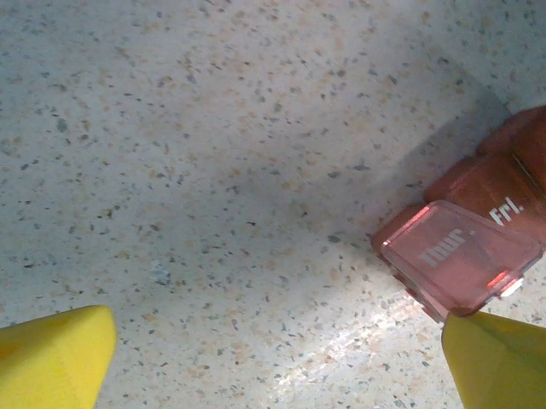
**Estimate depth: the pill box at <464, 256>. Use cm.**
10.4 cm.

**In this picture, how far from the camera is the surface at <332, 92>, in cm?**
13.3 cm.

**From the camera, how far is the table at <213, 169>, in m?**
0.134 m.

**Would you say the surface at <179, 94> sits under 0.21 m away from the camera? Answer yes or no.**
Yes.

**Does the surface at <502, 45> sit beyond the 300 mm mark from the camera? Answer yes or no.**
No.

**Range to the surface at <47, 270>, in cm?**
13.5 cm.

